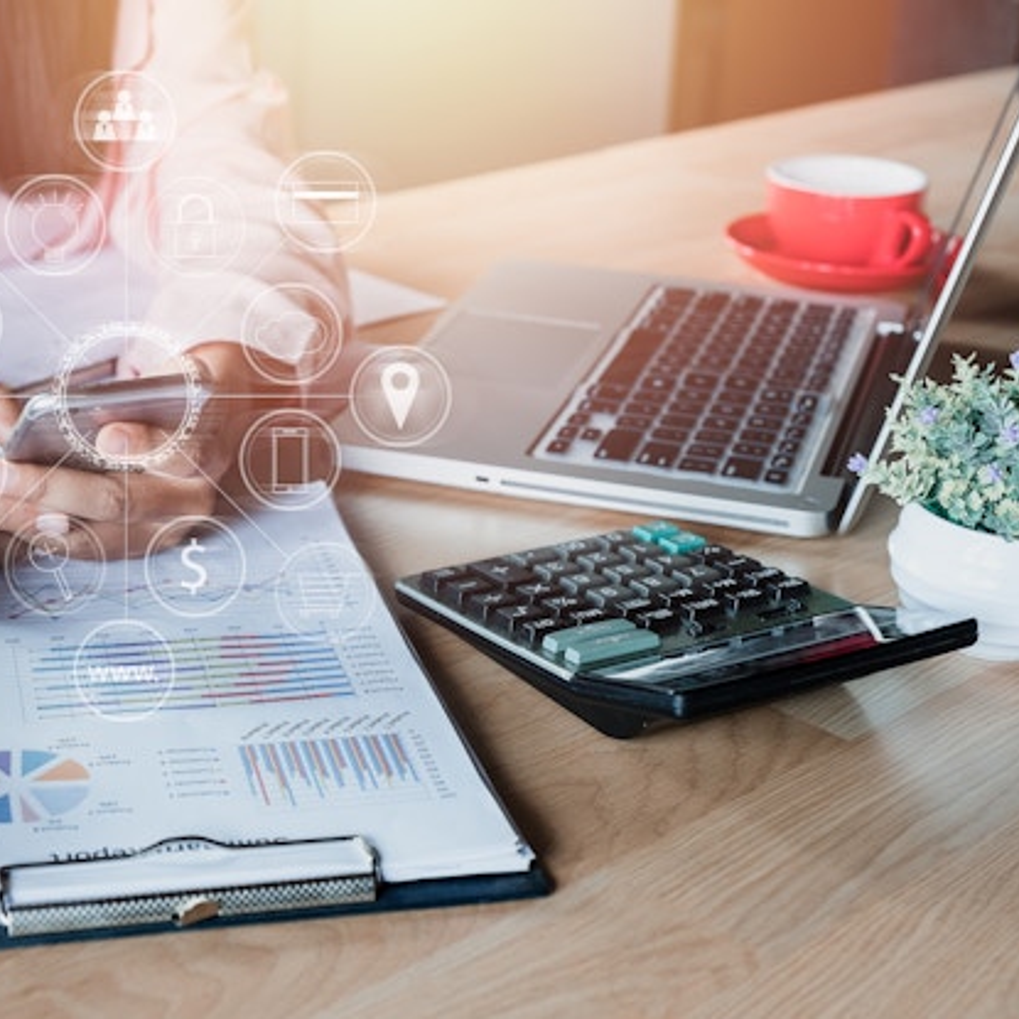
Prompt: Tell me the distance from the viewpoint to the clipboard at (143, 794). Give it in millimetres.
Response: 771 millimetres

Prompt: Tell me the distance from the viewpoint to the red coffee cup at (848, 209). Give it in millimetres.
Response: 1366 millimetres

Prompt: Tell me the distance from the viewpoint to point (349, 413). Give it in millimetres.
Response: 1088 millimetres

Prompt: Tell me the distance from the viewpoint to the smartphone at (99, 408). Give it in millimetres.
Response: 915 millimetres

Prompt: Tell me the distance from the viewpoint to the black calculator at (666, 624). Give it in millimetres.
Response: 852 millimetres

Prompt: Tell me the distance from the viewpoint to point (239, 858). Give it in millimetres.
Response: 737 millimetres

